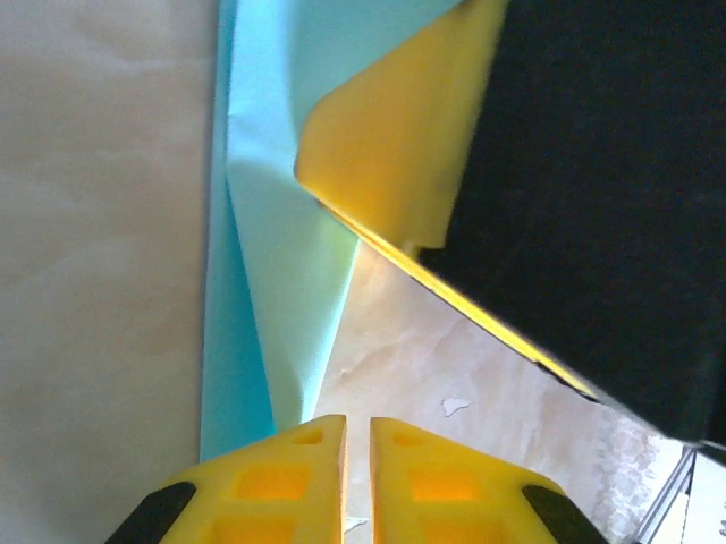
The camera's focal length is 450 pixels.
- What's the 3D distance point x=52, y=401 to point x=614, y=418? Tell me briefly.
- The straight-line distance between point x=52, y=401 and point x=614, y=418 is 314 mm.
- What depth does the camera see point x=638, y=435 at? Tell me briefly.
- Point x=638, y=435 is at a depth of 336 mm.
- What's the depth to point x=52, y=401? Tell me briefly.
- Point x=52, y=401 sits 72 mm from the camera.
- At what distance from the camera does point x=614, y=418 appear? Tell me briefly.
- From the viewpoint of this photo, point x=614, y=418 is 287 mm away.
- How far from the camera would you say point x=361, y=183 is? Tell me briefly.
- The distance from the camera to point x=361, y=183 is 65 mm.
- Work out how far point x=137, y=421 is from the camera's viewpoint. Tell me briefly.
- Relative to the camera, point x=137, y=421 sits at a depth of 82 mm.
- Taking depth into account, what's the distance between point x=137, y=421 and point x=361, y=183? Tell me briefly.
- The distance of point x=137, y=421 from point x=361, y=183 is about 60 mm.
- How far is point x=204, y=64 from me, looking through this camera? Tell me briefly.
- From where the picture was taken, point x=204, y=64 is about 81 mm away.
